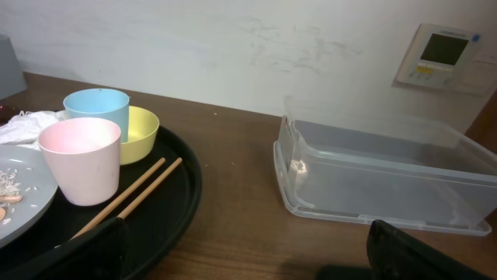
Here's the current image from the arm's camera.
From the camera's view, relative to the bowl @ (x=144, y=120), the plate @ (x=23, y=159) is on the left.
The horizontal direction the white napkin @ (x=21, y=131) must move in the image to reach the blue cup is right.
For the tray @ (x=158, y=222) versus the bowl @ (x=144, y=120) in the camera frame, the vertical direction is down.
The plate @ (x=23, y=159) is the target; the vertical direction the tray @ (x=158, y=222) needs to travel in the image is up.
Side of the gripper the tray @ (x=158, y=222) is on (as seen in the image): left
